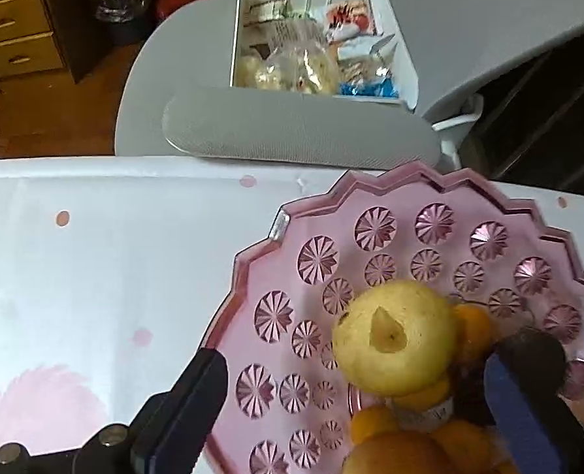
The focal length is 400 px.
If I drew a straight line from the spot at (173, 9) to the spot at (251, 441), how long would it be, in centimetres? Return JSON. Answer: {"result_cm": 129.2}
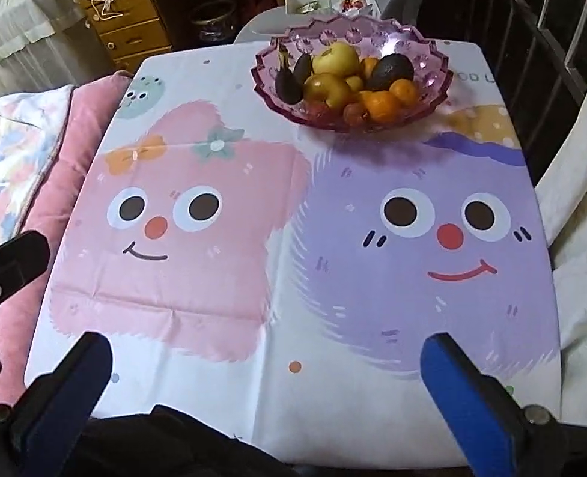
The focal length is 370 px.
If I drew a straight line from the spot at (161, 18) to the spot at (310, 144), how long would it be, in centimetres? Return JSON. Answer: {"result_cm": 127.0}
